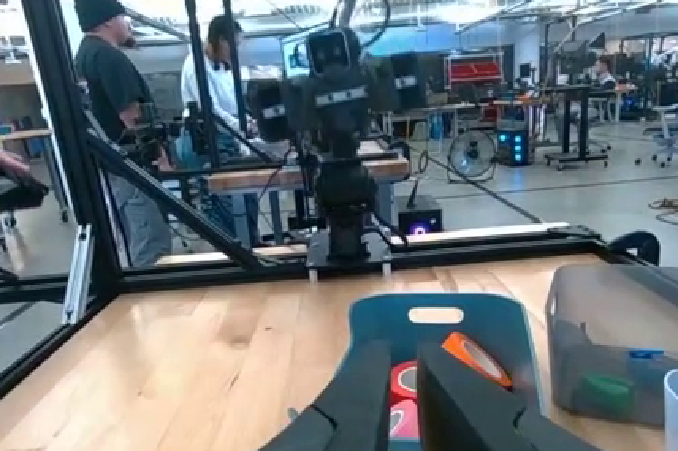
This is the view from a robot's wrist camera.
Counting only the direction the gripper points, the blue tray near x=495, y=323 is ahead of the jaw tips by 11.6 in.
The side of the gripper that the blue tray near x=495, y=323 is on is the right.
